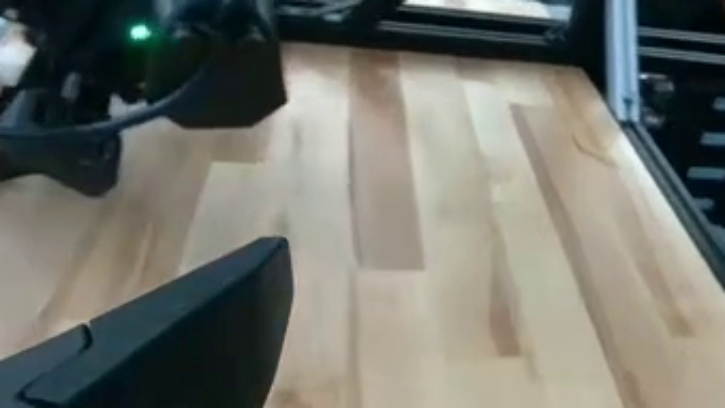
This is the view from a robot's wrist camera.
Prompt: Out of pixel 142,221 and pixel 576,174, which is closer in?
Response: pixel 142,221

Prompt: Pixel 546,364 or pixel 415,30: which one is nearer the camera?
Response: pixel 546,364

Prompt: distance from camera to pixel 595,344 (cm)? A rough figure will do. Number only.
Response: 38

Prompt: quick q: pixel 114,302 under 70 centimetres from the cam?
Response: Yes.

